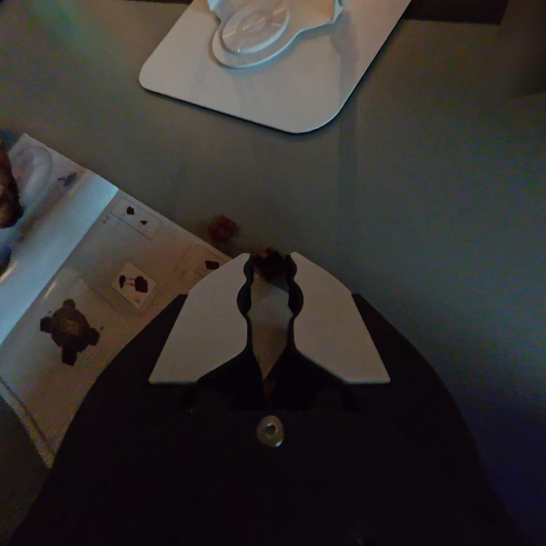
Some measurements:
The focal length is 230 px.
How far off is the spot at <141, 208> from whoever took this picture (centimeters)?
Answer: 19.3 centimeters
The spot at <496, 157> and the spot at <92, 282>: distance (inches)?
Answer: 11.4 inches
